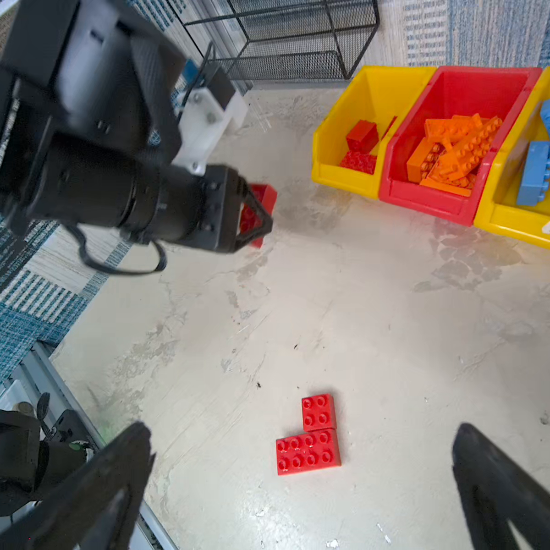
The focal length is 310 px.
how far forward along the gripper's axis is the red bin relative to the finger tips
I need it in meters. 0.307 m forward.
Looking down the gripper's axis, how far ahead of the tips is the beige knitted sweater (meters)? I don't see any beige knitted sweater in this image.
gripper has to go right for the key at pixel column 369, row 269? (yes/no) This photo doesn't show any key.
